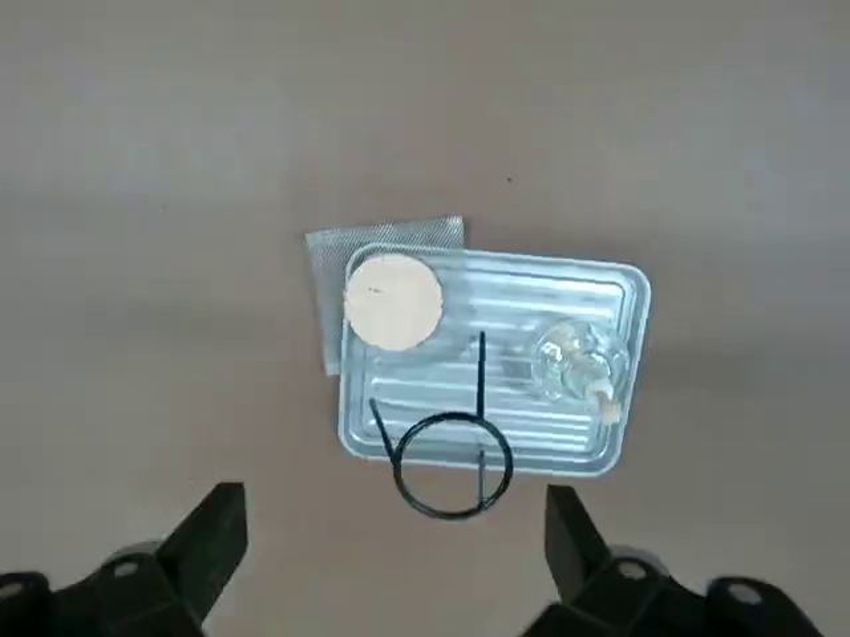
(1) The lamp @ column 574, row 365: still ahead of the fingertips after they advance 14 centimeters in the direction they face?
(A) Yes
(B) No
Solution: (A)
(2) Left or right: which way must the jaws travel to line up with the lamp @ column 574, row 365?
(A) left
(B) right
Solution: (B)
